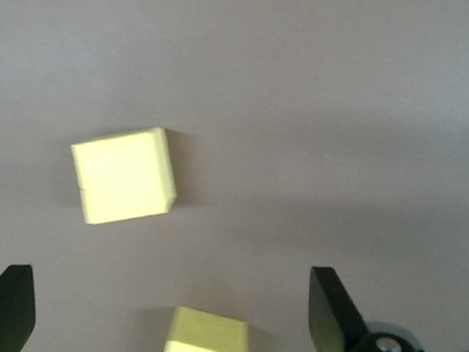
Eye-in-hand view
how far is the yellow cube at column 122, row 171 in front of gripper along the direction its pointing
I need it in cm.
19.2
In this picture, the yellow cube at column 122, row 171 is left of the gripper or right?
left
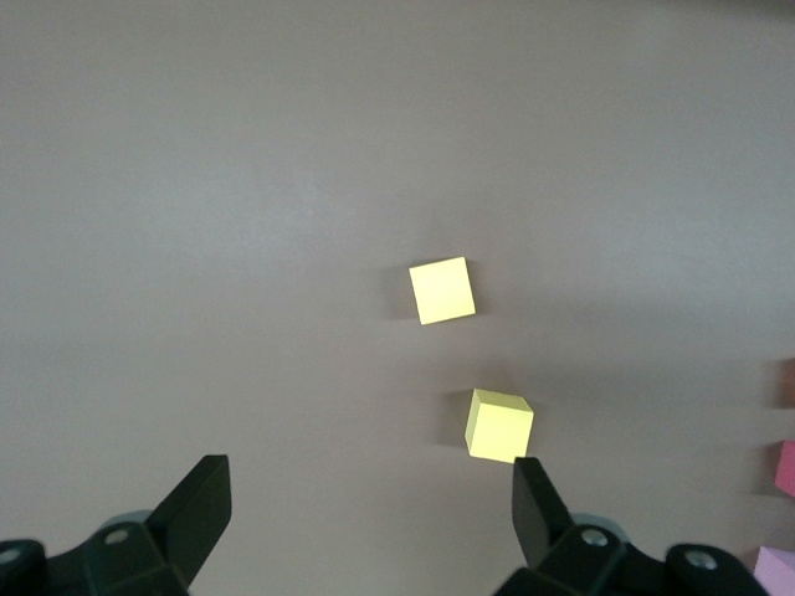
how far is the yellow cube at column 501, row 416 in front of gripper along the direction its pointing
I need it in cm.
36.4
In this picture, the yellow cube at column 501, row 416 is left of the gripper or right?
right
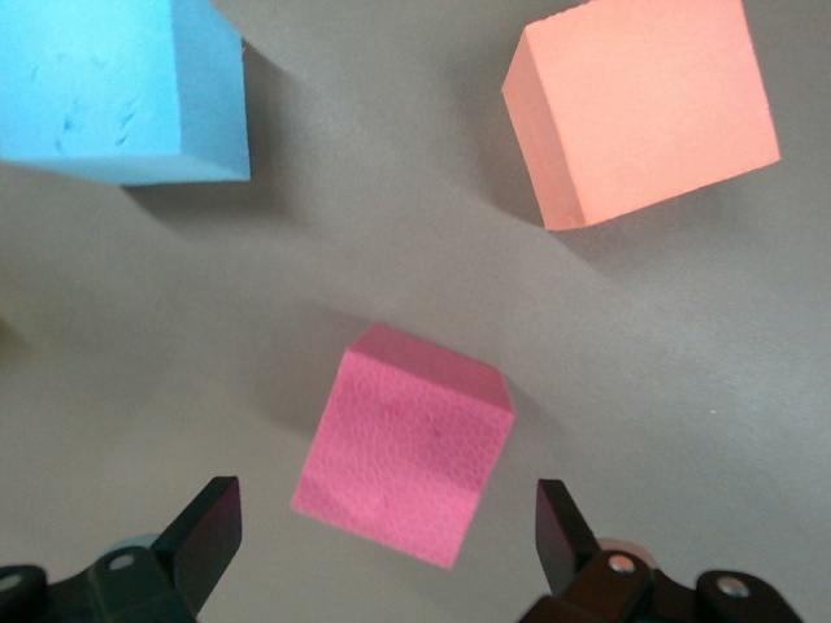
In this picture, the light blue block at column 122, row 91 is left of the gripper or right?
left
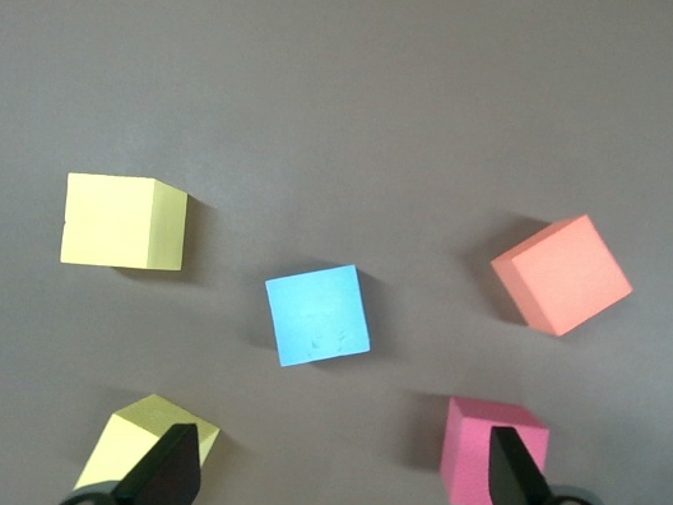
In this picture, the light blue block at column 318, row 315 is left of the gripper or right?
left
